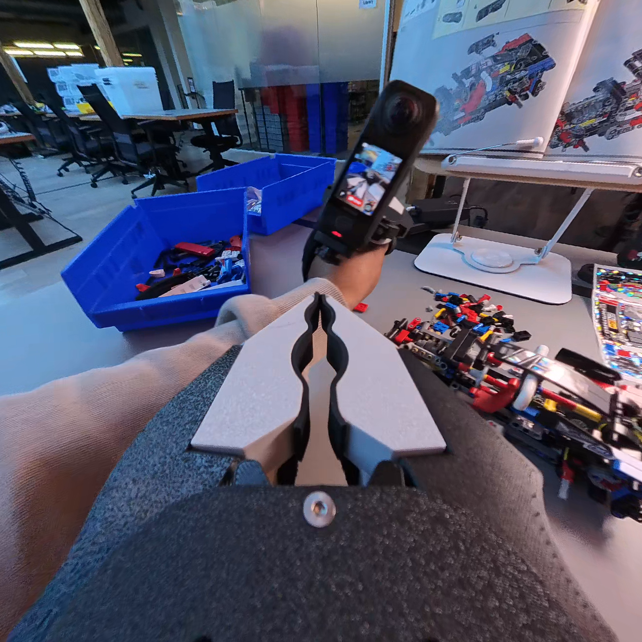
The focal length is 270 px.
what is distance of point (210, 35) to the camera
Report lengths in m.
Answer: The camera sees point (210, 35) at a depth of 4.297 m.
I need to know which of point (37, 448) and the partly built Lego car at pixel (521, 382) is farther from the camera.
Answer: As for point (37, 448) and the partly built Lego car at pixel (521, 382), the farther away is the partly built Lego car at pixel (521, 382).
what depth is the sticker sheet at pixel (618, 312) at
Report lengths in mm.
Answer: Along the camera's viewing axis, the sticker sheet at pixel (618, 312) is 355 mm out.
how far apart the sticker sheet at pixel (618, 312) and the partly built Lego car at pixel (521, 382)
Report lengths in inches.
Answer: The sticker sheet at pixel (618, 312) and the partly built Lego car at pixel (521, 382) are 10.4 in apart.
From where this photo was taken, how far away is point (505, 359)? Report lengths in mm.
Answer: The camera sees point (505, 359) at a depth of 228 mm.
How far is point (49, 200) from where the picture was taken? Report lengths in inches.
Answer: Point (49, 200) has a depth from the camera of 131.4 in.
